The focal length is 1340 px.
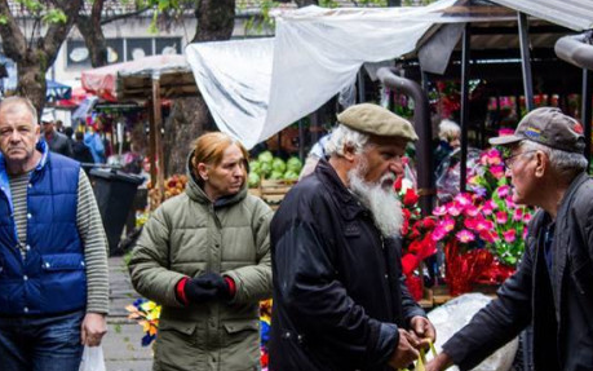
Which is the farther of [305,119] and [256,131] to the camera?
[305,119]

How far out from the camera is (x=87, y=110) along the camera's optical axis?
33508 millimetres

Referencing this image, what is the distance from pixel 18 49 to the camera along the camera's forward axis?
72.8 feet

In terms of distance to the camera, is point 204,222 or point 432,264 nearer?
point 204,222

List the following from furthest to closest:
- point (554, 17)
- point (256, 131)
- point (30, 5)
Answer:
point (30, 5) > point (256, 131) > point (554, 17)

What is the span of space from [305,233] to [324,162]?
33 cm

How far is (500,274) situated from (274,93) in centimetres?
367

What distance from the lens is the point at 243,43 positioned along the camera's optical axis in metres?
14.4

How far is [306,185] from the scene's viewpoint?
15.2ft

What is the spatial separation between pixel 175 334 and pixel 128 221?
16.0 metres

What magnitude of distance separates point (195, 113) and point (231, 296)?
12.2 metres

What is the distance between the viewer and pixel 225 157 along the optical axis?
19.2 ft

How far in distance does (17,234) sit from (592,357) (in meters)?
2.67

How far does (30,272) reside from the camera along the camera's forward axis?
574cm

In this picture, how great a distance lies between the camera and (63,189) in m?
5.87

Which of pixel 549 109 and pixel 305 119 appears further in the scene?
pixel 305 119

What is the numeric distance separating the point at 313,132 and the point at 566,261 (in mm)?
11114

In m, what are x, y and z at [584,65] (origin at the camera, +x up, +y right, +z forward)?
(0.54, 1.29, 5.98)

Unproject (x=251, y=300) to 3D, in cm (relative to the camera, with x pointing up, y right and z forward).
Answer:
(-50, -20, 581)

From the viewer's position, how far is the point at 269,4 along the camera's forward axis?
24991 mm

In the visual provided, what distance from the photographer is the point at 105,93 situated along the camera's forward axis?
2197cm

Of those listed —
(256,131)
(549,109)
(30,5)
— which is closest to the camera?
(549,109)

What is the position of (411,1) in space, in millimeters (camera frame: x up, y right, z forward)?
(4271, 2677, 31251)
